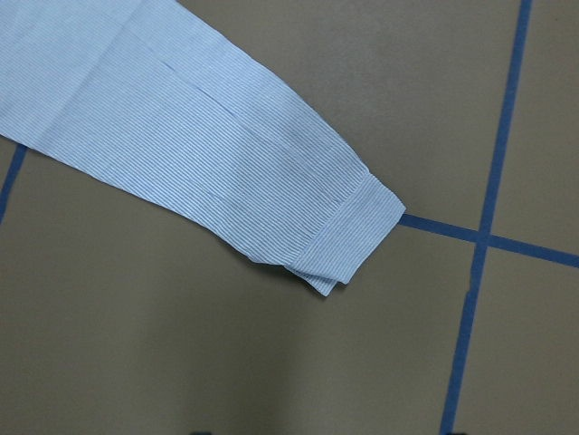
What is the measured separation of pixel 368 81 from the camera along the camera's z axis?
1.195 ft

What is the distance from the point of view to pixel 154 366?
1.100 ft

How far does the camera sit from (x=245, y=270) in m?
0.345

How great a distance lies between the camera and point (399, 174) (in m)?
0.354

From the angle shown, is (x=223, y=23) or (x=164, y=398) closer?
(x=164, y=398)

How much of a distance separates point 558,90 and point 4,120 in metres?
0.481

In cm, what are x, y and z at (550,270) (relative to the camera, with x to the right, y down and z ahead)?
(21.3, 4.4, 34.2)

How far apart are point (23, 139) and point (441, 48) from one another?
14.63 inches

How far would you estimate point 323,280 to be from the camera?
33.8 centimetres

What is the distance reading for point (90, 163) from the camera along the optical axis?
35.6 centimetres

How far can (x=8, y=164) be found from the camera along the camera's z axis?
1.179 feet

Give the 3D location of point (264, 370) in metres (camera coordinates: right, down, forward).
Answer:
(-0.021, 0.123, 0.335)

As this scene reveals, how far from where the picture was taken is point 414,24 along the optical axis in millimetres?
370

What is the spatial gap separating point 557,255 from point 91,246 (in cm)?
38.6

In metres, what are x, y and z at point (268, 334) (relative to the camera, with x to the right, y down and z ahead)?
(-0.018, 0.096, 0.338)

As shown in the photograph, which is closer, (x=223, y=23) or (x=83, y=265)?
(x=83, y=265)

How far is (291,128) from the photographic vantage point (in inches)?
14.13

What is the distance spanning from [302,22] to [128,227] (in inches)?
9.25

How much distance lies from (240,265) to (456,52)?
26.3 centimetres

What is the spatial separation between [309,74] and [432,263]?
0.629 ft
